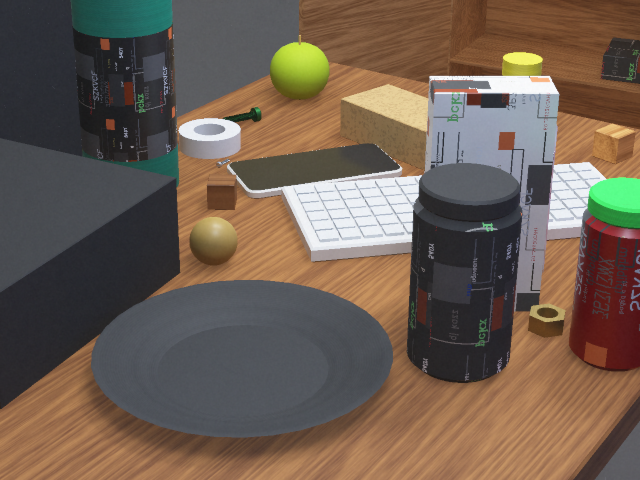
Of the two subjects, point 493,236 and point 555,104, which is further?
point 555,104

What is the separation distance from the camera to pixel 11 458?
82.5 cm

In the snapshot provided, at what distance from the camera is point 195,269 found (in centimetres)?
106.0

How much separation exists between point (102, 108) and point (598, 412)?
517 mm

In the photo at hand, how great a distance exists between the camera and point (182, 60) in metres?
4.04

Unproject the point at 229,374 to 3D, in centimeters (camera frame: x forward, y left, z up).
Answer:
(90.9, 6.4, -9.5)

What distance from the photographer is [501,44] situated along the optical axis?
9.013ft

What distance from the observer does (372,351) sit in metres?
0.92

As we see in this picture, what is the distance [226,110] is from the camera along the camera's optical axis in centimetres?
139.1

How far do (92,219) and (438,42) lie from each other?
1761 mm

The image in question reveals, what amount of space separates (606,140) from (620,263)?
0.41 meters

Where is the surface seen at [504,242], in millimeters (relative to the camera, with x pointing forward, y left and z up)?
(863, -123, -2)

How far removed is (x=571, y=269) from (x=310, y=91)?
0.44m

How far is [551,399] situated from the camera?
2.928 feet

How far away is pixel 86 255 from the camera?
0.93m

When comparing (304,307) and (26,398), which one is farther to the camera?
(304,307)

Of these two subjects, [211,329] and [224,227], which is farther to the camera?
[224,227]
